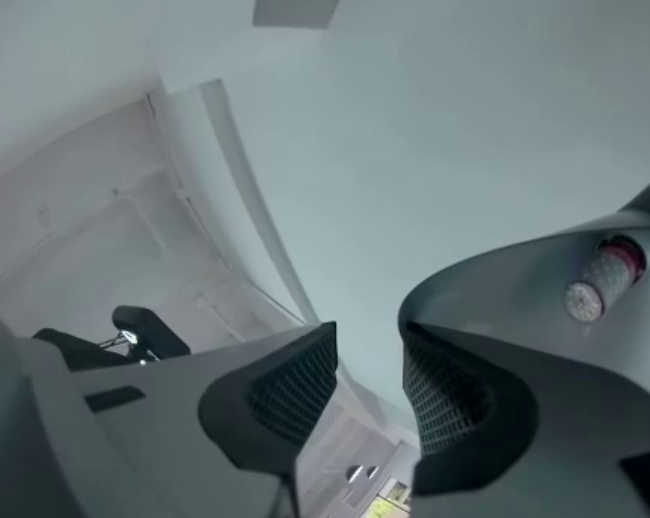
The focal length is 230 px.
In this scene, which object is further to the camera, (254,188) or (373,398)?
(373,398)

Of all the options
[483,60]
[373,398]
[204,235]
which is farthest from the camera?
[373,398]

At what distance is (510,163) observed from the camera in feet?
0.675

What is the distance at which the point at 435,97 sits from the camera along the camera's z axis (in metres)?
0.219

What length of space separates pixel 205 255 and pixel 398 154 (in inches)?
70.28

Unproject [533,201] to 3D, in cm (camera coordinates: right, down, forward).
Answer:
(26.6, -6.5, 21.2)

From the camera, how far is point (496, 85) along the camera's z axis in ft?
0.522

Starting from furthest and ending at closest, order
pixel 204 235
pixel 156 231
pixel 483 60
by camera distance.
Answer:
pixel 204 235, pixel 156 231, pixel 483 60

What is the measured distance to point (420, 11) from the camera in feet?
0.503

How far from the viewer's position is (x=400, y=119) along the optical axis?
273 mm

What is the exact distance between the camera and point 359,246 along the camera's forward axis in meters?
0.548

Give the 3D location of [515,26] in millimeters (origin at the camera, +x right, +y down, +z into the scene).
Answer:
(184, -229, 103)

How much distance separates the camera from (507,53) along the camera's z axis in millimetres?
128

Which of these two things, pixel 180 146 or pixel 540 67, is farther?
pixel 180 146

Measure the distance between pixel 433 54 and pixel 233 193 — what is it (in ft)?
2.450

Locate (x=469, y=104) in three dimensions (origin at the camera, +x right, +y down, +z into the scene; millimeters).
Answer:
(169, -181, 195)

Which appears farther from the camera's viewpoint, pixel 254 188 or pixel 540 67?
pixel 254 188

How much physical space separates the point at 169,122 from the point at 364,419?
10.118ft

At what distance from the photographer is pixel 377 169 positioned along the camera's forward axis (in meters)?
0.362

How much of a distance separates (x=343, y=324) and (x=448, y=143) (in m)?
0.910

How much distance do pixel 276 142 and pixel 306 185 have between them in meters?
0.133

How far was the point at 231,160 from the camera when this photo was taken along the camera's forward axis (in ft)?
2.181

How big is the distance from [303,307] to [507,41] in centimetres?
116.4
